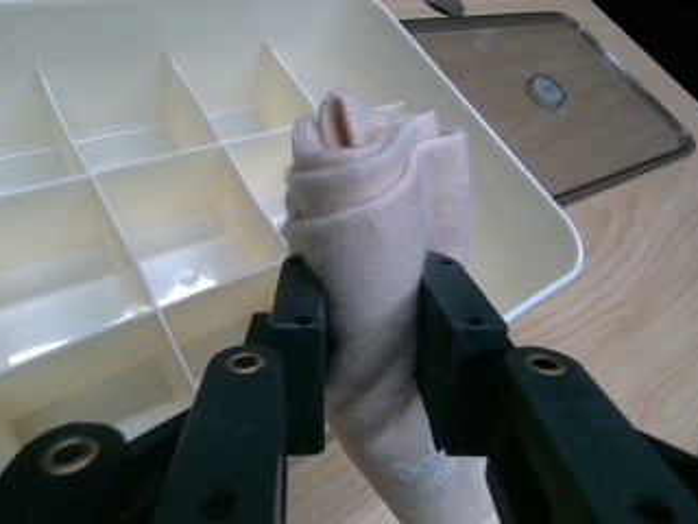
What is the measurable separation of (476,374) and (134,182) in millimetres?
171

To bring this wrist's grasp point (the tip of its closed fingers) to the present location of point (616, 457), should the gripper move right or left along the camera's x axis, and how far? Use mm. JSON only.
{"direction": "right", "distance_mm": 27}

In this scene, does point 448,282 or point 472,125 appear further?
point 472,125

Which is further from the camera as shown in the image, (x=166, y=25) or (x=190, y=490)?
(x=166, y=25)

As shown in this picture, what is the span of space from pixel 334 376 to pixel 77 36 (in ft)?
0.65

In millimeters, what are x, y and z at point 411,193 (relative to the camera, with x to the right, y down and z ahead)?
(12, -13, 91)

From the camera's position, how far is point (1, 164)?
0.21 metres

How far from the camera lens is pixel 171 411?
0.19 meters

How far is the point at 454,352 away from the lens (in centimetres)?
7.6

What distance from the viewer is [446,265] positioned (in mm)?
99

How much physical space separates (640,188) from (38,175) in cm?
43.7

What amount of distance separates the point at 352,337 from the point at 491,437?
30 mm

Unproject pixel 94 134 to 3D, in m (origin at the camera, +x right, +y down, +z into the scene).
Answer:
(-0.133, -0.067, 0.238)

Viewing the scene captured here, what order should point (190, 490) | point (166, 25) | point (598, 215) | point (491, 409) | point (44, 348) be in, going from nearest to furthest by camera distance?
point (190, 490)
point (491, 409)
point (44, 348)
point (166, 25)
point (598, 215)

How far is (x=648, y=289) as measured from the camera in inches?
13.57

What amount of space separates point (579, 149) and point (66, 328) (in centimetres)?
39.5

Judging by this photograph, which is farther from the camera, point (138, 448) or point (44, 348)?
point (44, 348)

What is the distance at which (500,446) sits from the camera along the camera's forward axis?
73mm

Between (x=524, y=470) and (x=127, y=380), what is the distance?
0.17 metres

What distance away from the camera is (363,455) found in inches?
3.84

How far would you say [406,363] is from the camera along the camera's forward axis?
0.10 metres

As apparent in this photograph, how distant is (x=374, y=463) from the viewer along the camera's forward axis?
0.321 ft

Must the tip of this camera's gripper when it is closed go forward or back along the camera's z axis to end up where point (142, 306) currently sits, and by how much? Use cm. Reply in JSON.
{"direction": "forward", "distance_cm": 7.9}

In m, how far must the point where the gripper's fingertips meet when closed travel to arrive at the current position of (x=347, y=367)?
0.03

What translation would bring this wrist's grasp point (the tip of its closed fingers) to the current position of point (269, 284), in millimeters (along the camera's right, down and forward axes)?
(-36, 2, 83)

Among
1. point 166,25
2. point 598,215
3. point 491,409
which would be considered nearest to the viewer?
point 491,409

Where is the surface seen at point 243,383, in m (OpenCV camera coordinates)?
(-0.015, 0.017, 0.065)
